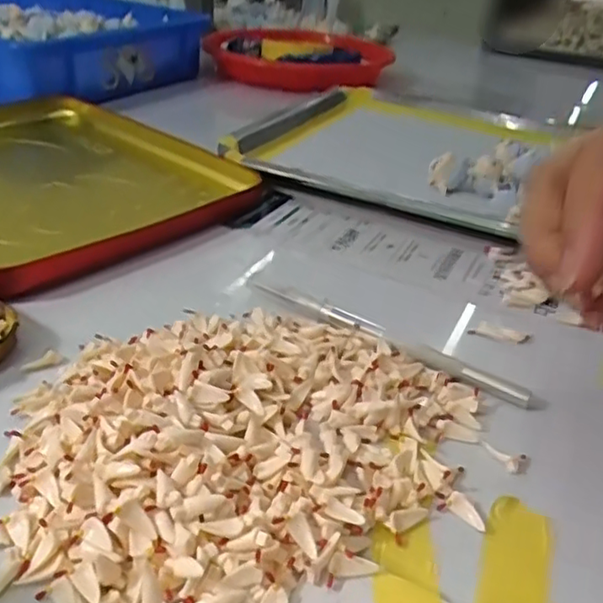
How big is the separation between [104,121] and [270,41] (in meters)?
0.30

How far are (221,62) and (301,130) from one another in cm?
11.8

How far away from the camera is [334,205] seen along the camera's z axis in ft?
1.37

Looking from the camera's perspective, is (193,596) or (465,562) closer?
(193,596)

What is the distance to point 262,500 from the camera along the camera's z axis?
0.671 ft

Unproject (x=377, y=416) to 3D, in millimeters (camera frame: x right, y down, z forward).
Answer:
(29, 44, 239)

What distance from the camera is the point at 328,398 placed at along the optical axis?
24.8 centimetres

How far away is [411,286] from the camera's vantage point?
13.37 inches

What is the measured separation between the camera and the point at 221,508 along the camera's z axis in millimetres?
192

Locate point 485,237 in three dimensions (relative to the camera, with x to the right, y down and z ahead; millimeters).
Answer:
(113, -40, 382)

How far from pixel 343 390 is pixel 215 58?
0.55m

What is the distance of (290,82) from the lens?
679mm

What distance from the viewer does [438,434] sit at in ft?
0.79

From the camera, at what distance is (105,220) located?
1.252ft

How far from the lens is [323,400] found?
0.25m

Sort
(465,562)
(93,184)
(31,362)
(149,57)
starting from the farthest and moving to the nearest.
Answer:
(149,57) → (93,184) → (31,362) → (465,562)

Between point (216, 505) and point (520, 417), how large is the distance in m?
0.14

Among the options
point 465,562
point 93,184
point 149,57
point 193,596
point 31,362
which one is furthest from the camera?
point 149,57

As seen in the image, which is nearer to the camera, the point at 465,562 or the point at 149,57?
the point at 465,562

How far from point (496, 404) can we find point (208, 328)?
134 mm

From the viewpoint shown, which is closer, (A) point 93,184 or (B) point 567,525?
(B) point 567,525

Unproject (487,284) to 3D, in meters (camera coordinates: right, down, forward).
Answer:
(0.103, -0.010, 0.345)

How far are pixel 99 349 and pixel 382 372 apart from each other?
0.12 metres
